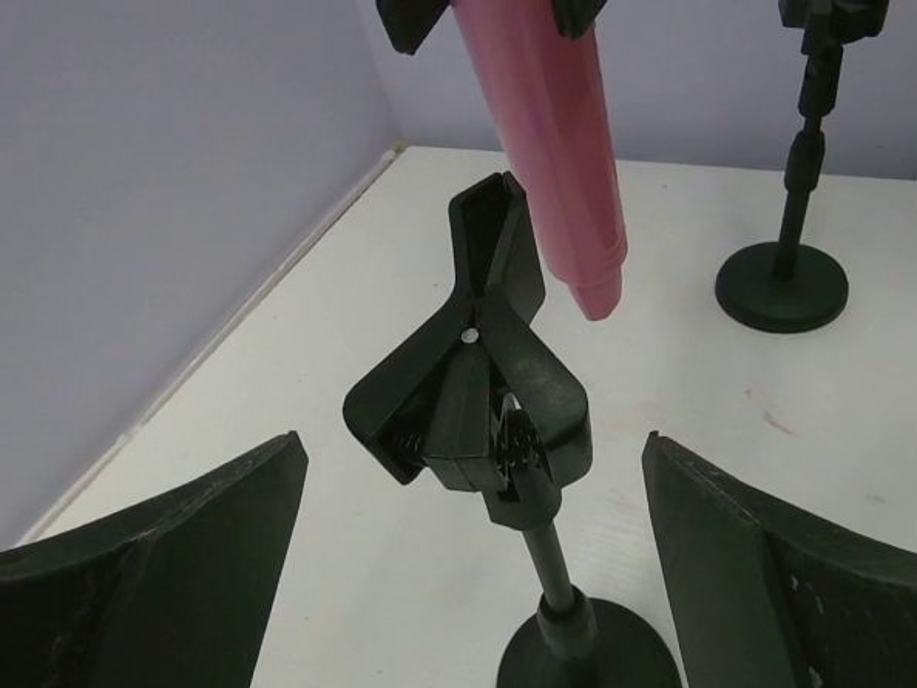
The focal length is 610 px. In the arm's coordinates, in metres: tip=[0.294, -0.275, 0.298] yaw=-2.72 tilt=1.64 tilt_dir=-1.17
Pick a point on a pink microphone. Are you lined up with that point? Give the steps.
Pink microphone: pixel (541, 76)
Spot straight below the gripper: (472, 453)
Offset right in the image ≈ 0.030 m
Offset up in the image ≈ 0.074 m
Image right, in the arm's axes = (cos(yaw), sin(yaw)) = (cos(-2.72), sin(-2.72)) = (-0.912, -0.409)
Image up, in the arm's axes = (-sin(yaw), cos(yaw)) = (0.409, -0.912)
Move = offset right * image right + offset up * image up = 0.030 * (-0.912, -0.409) + 0.074 * (0.409, -0.912) = (0.003, -0.080) m
New position = tip + move = (0.294, -0.275) + (0.003, -0.080) = (0.297, -0.355) m
Distance to move = sqrt(0.003^2 + (-0.080)^2) = 0.080 m
Lined up (within 0.02 m)? 0.080 >= 0.02, so no
